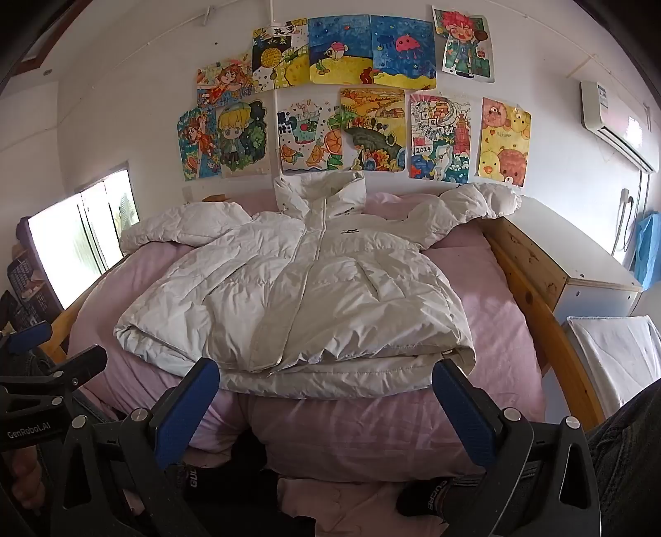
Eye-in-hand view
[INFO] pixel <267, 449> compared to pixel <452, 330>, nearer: pixel <452, 330>
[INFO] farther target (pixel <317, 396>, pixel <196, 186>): pixel <196, 186>
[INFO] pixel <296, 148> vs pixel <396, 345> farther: pixel <296, 148>
